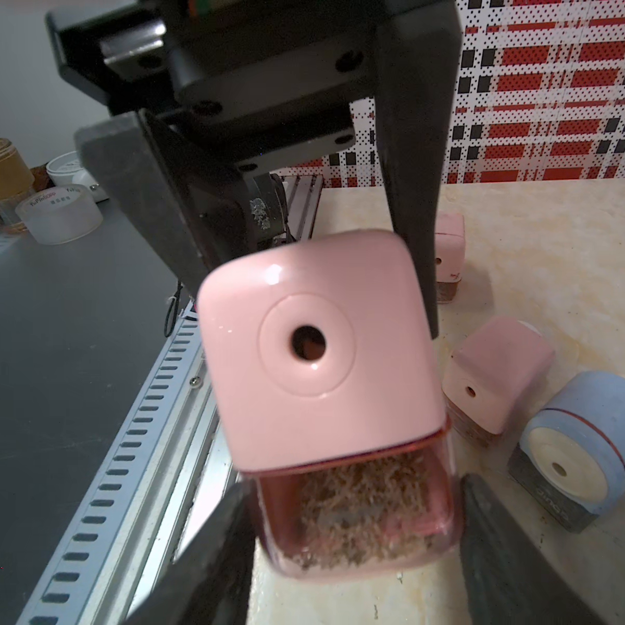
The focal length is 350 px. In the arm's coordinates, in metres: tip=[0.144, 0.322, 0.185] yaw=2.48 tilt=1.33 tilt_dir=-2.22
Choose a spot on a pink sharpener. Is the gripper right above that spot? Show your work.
Pink sharpener: pixel (313, 313)
Going straight down, the gripper lands at: (355, 507)
Error right in the image ≈ -0.009 m
Error up in the image ≈ 0.017 m
Image right, in the arm's axes = (cos(yaw), sin(yaw)) = (cos(2.48), sin(2.48)) = (-0.789, 0.614)
Image up, in the arm's axes = (-sin(yaw), cos(yaw)) = (-0.614, -0.789)
Move = error right × image right + error up × image up = -0.009 × (-0.789, 0.614) + 0.017 × (-0.614, -0.789) = (-0.003, -0.019) m
Goal = tip + move = (0.144, 0.322) + (-0.003, -0.019) = (0.141, 0.303) m
Length of the move = √((-0.003)² + (-0.019)²) = 0.019 m
Lined up (within 0.02 m)? 0.019 < 0.02, so yes
